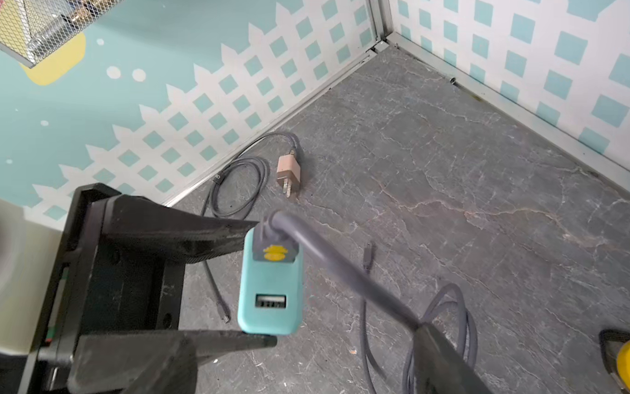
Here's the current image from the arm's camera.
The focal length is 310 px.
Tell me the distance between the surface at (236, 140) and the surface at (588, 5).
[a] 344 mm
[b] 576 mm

b

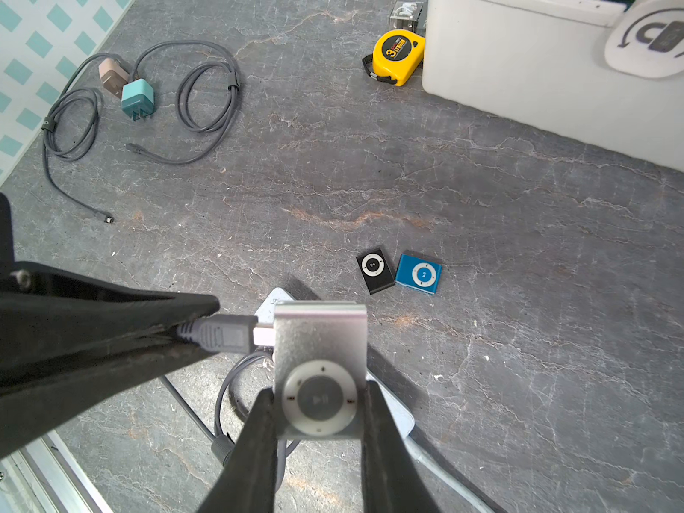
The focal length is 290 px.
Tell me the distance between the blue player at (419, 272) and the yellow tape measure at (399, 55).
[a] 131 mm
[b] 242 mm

b

